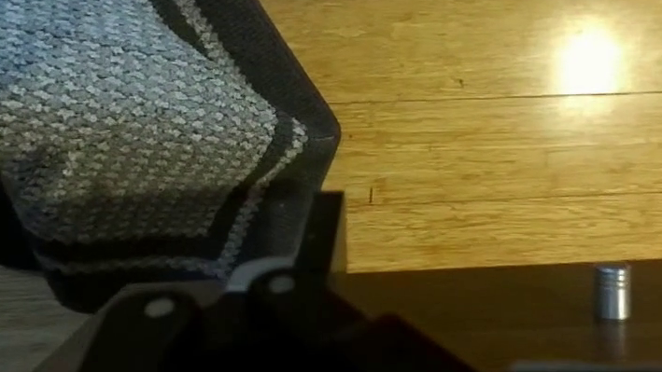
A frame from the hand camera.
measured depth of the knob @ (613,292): 21 cm.
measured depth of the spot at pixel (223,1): 87 cm.
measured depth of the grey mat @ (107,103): 75 cm.
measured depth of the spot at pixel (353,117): 88 cm.
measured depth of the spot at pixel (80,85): 73 cm.
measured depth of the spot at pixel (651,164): 88 cm.
